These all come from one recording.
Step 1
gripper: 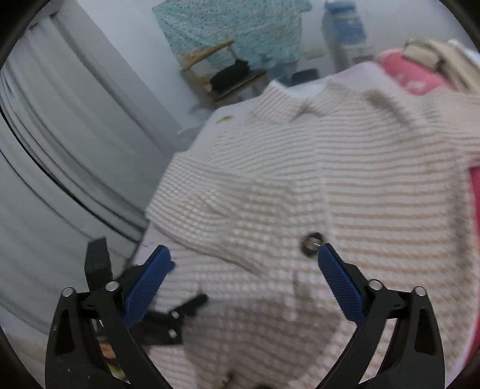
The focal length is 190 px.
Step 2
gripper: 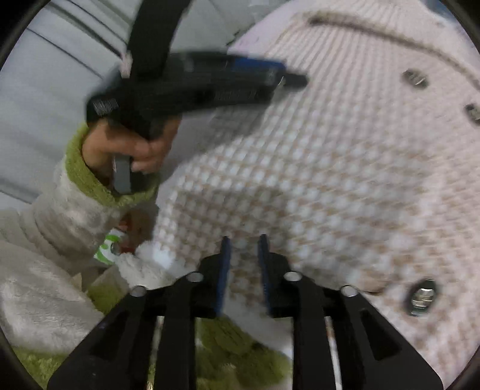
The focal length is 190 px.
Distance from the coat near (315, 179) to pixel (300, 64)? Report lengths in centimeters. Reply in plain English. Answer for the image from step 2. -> That's roughly 13.9 cm.
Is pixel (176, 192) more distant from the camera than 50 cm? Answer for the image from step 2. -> no
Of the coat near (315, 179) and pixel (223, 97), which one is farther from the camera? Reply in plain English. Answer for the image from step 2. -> Probably the coat near (315, 179).
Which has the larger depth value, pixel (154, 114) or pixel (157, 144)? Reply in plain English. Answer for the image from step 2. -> The more distant is pixel (157, 144).
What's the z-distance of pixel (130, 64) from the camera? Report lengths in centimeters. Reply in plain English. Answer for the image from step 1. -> Looks like 91.4 cm.
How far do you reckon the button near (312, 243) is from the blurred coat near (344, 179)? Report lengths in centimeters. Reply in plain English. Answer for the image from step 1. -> Roughly 8.7 cm in a straight line.
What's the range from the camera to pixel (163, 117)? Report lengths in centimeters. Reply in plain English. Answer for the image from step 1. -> Depth: 131.4 cm.
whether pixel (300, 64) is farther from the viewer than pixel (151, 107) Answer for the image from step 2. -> yes
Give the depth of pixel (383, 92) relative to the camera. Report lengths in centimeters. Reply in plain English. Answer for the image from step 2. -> It's 10.9 cm away.
